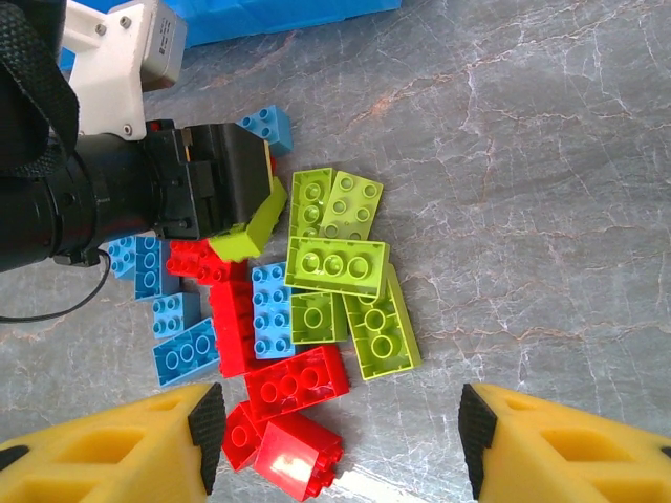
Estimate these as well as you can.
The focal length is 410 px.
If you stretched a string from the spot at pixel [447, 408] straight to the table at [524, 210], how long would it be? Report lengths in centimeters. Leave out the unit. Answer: 12.3
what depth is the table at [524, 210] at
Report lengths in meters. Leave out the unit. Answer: 0.236
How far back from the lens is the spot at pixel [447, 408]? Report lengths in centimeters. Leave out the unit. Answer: 23.6
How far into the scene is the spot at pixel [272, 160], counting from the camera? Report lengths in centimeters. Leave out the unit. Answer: 32.1
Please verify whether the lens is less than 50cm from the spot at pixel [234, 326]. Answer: Yep
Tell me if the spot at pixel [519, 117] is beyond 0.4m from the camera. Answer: Nope
